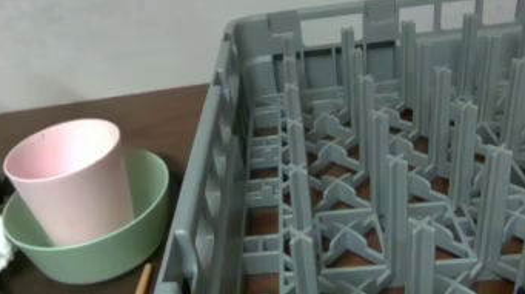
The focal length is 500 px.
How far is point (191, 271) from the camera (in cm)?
22.0
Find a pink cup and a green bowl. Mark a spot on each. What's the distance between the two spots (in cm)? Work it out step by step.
Pink cup: at (73, 182), depth ≈ 30.0 cm
Green bowl: at (90, 262), depth ≈ 31.6 cm
Gap in the image plane ≈ 5.2 cm
Depth gap = 31.6 − 30.0 = 1.6 cm
Distance = √(gap in the image plane² + depth gap²) = √(5.2² + 1.6²) = 5.4 cm
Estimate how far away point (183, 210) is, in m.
0.236
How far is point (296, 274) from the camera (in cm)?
24.1
